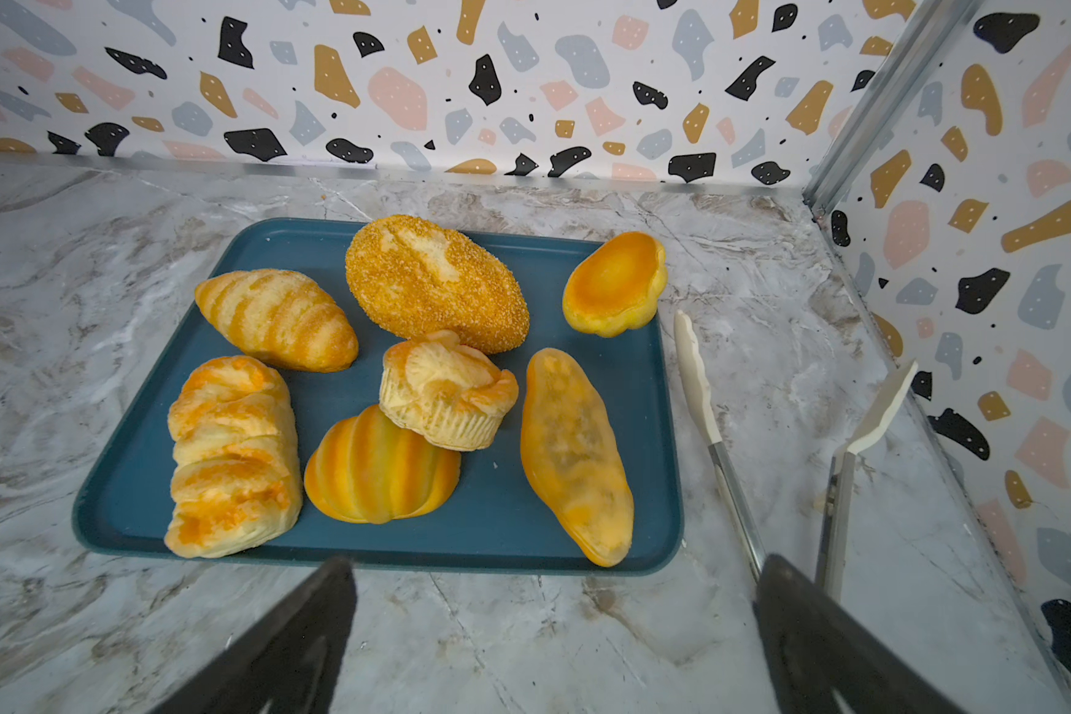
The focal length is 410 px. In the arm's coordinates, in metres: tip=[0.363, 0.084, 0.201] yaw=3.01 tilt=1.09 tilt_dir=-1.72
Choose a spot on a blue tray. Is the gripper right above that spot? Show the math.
Blue tray: at (486, 533)
Going straight down, the gripper lands at: (537, 627)
Gap right in the image ≈ -0.034 m
Gap up in the image ≈ 0.048 m
Image right, in the arm's axes = (cos(yaw), sin(yaw)) = (cos(3.01), sin(3.01)) = (-0.991, 0.131)
Image up, in the arm's axes = (-sin(yaw), cos(yaw)) = (-0.131, -0.991)
Move = gap right × image right + gap up × image up = -0.034 × (-0.991, 0.131) + 0.048 × (-0.131, -0.991) = (0.027, -0.052) m
Target = tip + move = (0.363, 0.084) + (0.027, -0.052) = (0.390, 0.032) m
Distance to move = √(0.027² + (-0.052)²) = 0.059 m
Lined up (within 0.02 m)? 0.059 ≥ 0.02, so no
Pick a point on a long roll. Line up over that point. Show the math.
Long roll: at (575, 456)
Going straight down, the gripper lands at: (537, 627)
Gap right in the image ≈ 0.021 m
Gap up in the image ≈ 0.082 m
Image right, in the arm's axes = (cos(yaw), sin(yaw)) = (cos(3.01), sin(3.01)) = (-0.991, 0.131)
Image up, in the arm's axes = (-sin(yaw), cos(yaw)) = (-0.131, -0.991)
Move = gap right × image right + gap up × image up = 0.021 × (-0.991, 0.131) + 0.082 × (-0.131, -0.991) = (-0.032, -0.079) m
Target = tip + move = (0.363, 0.084) + (-0.032, -0.079) = (0.331, 0.005) m
Distance to move = √((-0.032)² + (-0.079)²) = 0.085 m
Lined up before the move (within 0.02 m)? 0.085 ≥ 0.02, so no
